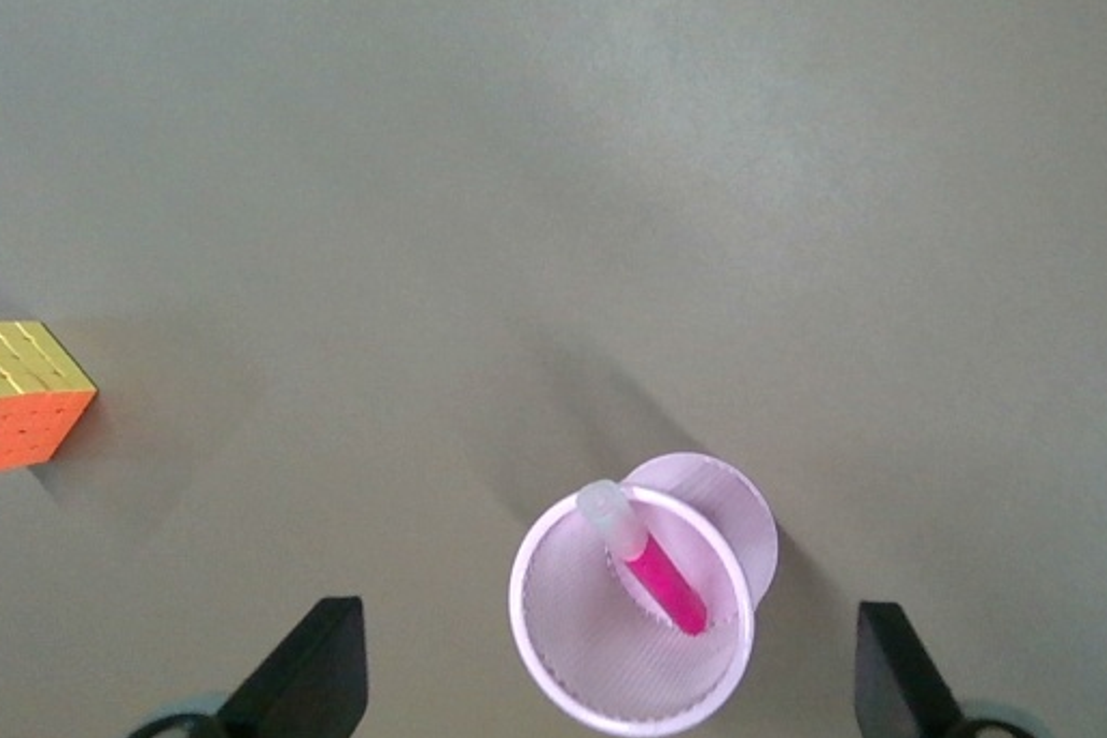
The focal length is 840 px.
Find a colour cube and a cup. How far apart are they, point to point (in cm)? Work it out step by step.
Colour cube: at (22, 392), depth ≈ 43.2 cm
Cup: at (582, 640), depth ≈ 33.2 cm
Offset across the image ≈ 31.6 cm
Depth offset = 43.2 − 33.2 = 10.0 cm
Distance = √(offset across the image² + depth offset²) = √(31.6² + 10.0²) = 33.1 cm
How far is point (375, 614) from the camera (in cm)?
42.3
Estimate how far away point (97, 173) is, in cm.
46.6
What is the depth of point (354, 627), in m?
0.15
